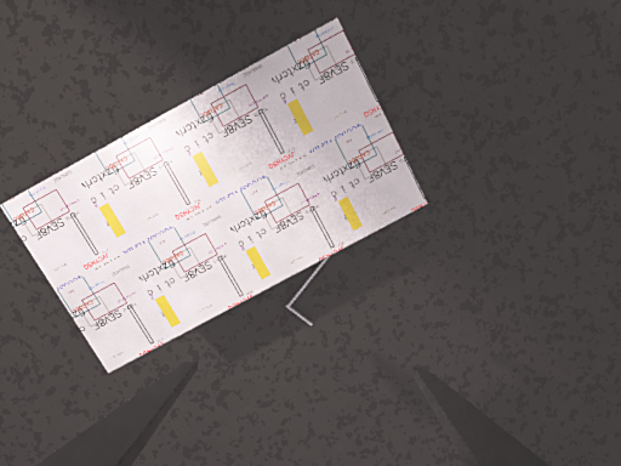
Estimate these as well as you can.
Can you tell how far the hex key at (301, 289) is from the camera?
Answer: 24.4 centimeters from the camera.
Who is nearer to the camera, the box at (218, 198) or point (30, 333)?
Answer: Looks like the box at (218, 198).
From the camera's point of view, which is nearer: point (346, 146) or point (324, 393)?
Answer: point (346, 146)
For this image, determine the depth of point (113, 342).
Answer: 15.5 centimeters or so.
